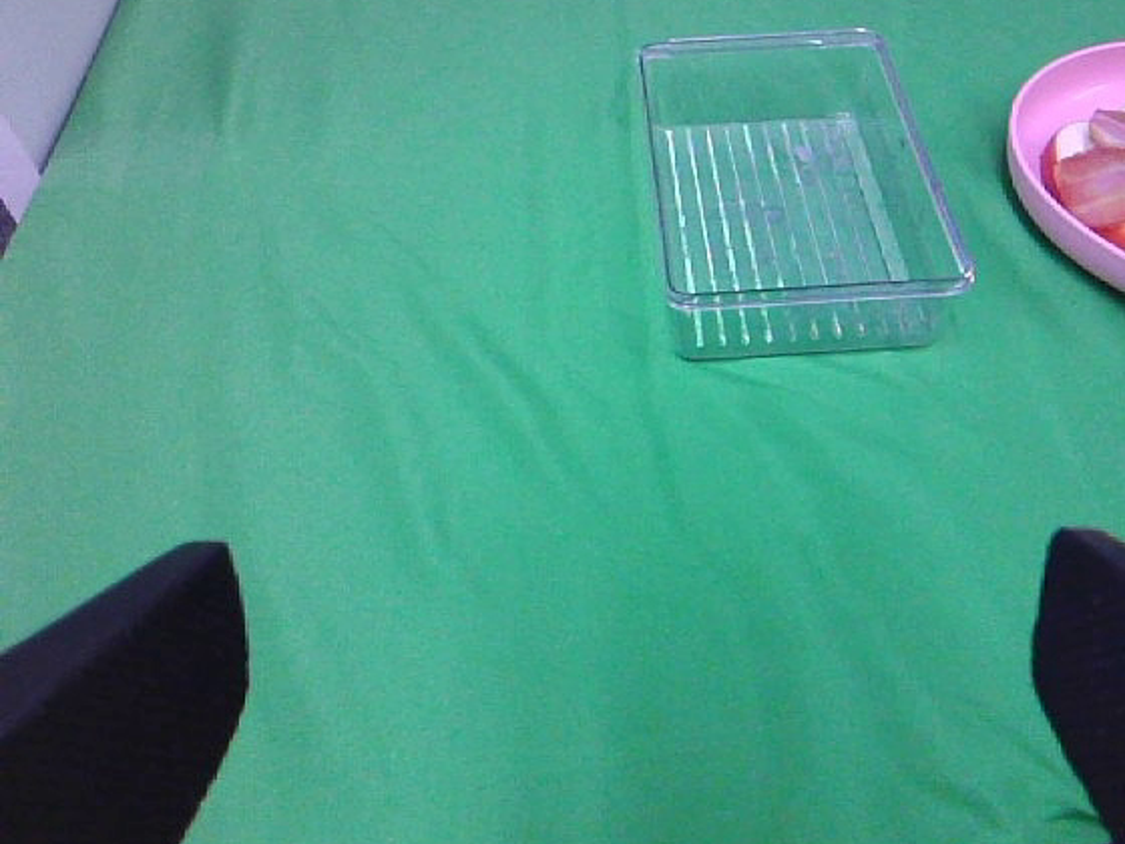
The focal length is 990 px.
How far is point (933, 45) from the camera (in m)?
0.617
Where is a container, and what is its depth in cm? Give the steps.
Location: (804, 318)
Edges: (656, 207), (936, 178)
Span in pixels = sqrt((936 - 656)^2 + (207 - 178)^2) = 281 px
Actual span: about 14.2 cm
Distance from the camera = focal length * actual span / span in pixels = 990 * 14.2 / 281 = 50.0 cm
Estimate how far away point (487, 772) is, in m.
0.345
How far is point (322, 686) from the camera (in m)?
0.364
